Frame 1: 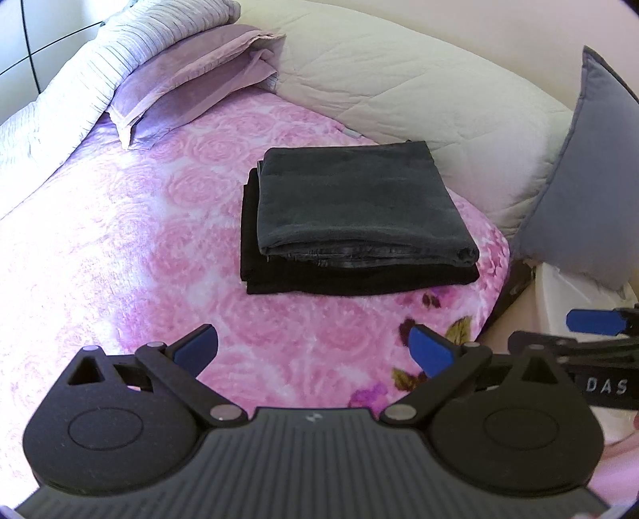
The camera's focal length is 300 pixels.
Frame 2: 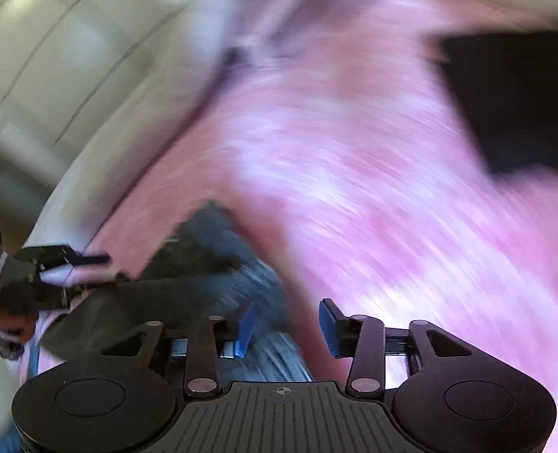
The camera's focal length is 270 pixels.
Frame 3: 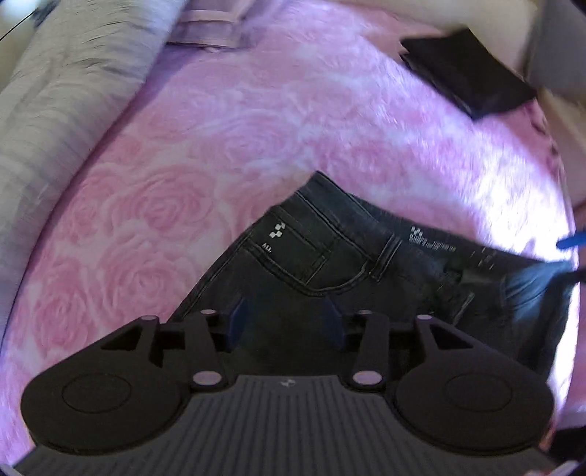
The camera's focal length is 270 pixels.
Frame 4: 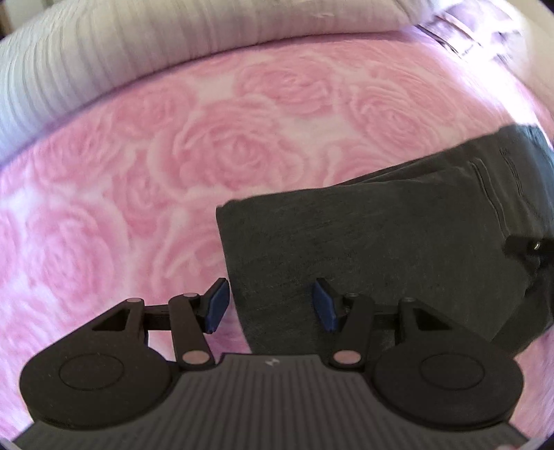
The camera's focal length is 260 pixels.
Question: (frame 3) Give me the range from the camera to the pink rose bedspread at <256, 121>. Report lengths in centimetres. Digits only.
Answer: 33.2

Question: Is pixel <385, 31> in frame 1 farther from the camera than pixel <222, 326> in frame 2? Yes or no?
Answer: Yes

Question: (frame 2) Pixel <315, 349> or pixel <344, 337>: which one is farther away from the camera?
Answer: pixel <315, 349>

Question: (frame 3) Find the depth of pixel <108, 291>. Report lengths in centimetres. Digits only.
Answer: 24.1

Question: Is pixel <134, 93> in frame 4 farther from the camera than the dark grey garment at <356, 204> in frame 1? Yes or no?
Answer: No

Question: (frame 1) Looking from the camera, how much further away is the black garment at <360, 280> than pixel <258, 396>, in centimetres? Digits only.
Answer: 7.8

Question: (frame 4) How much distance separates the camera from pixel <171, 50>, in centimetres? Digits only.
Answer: 24.7

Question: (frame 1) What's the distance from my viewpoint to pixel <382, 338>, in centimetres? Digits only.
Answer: 35.9

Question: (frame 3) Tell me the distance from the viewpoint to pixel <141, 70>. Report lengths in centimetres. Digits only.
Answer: 33.1

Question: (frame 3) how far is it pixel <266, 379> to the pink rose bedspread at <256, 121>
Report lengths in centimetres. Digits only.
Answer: 33.4

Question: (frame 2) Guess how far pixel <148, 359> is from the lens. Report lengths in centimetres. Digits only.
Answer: 6.4

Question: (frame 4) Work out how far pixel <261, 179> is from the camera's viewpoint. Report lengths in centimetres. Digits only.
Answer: 20.7

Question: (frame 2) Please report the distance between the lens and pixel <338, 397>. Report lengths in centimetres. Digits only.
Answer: 5.2

